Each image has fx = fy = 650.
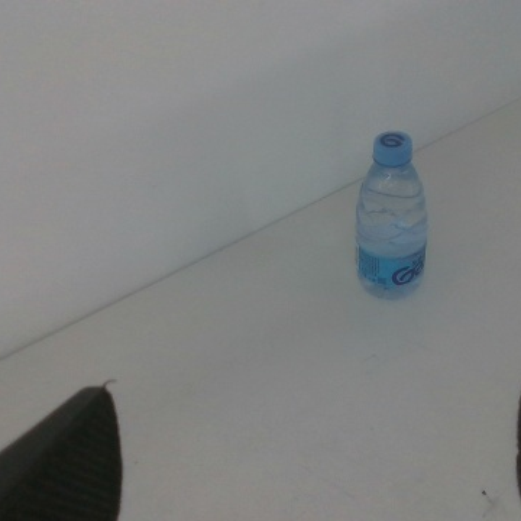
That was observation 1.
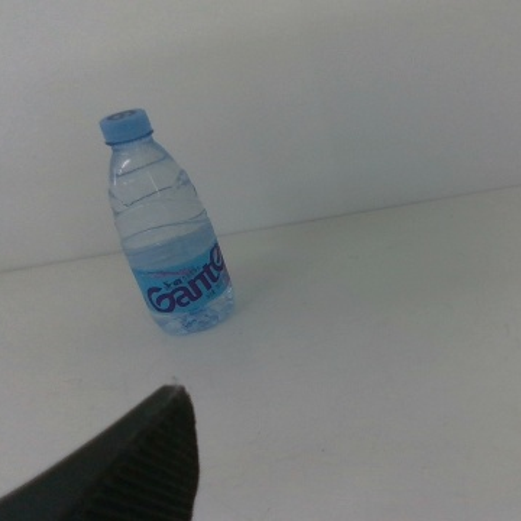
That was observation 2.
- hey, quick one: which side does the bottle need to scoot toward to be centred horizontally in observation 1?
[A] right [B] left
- B
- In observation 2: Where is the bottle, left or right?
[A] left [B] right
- A
